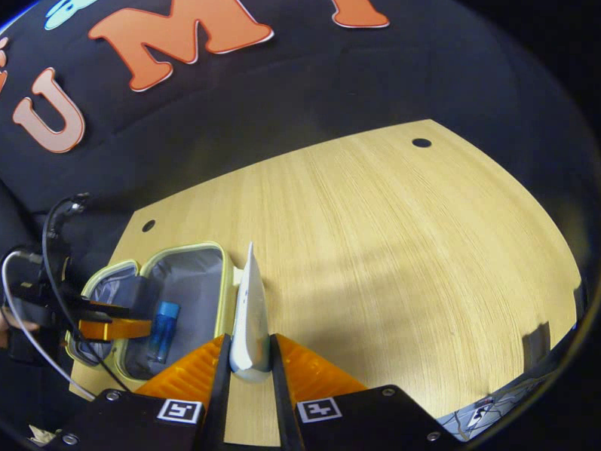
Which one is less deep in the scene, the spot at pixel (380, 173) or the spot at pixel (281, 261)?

spot at pixel (281, 261)

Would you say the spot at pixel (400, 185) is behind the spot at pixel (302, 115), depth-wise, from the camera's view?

No.

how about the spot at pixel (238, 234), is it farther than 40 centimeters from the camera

Yes.

